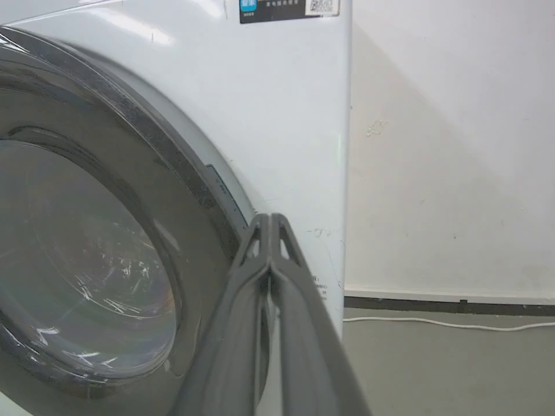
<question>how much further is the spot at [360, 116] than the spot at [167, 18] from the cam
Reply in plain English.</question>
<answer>Depth-wise, the spot at [360, 116] exceeds the spot at [167, 18] by 510 mm.</answer>
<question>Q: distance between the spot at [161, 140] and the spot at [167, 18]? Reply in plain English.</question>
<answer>The spot at [167, 18] lies at a distance from the spot at [161, 140] of about 94 mm.</answer>
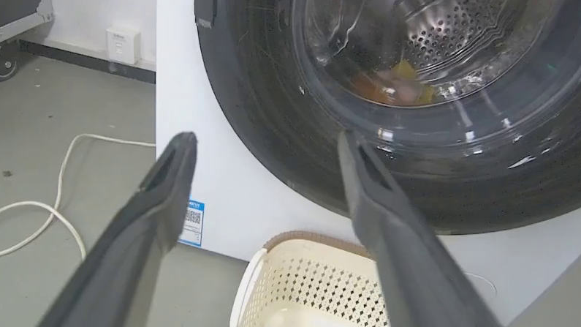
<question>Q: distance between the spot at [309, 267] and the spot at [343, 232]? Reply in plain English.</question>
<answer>The spot at [343, 232] lies at a distance from the spot at [309, 267] of about 80 mm.</answer>
